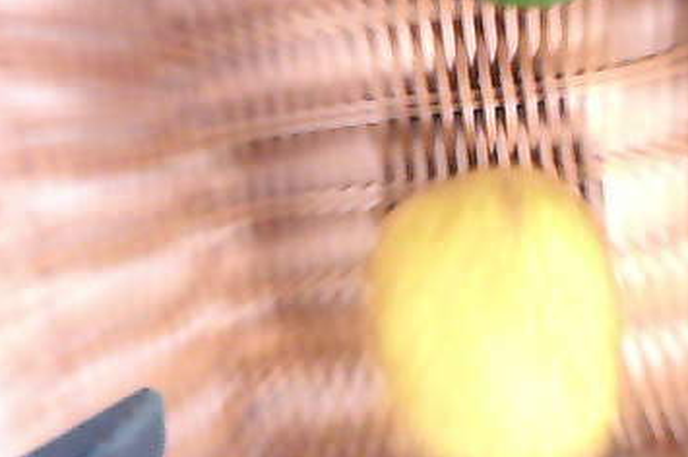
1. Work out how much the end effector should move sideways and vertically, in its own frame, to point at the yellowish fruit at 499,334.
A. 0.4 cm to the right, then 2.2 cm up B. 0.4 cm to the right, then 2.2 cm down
B.
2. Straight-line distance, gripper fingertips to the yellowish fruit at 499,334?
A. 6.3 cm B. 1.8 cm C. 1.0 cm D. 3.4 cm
A.
